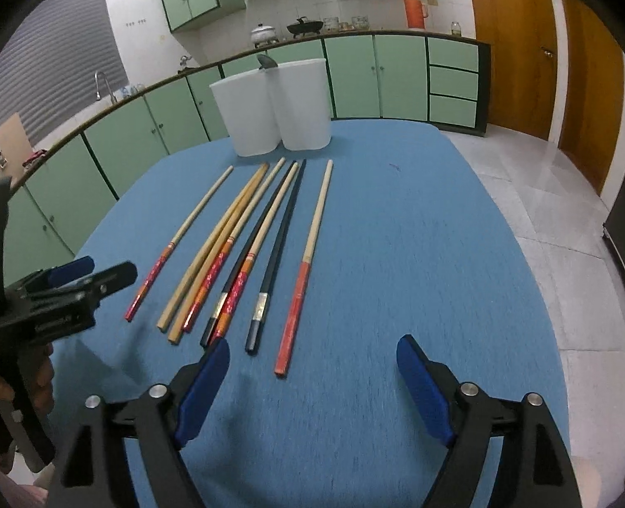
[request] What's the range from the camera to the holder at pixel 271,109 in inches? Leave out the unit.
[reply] 11.7
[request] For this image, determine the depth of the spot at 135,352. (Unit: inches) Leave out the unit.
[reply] 5.8
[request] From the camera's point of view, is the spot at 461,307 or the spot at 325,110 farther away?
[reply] spot at 325,110
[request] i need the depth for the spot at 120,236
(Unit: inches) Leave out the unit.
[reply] 10.9
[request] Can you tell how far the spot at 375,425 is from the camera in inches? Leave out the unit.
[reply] 3.9
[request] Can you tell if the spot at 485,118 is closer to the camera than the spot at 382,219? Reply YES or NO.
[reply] NO
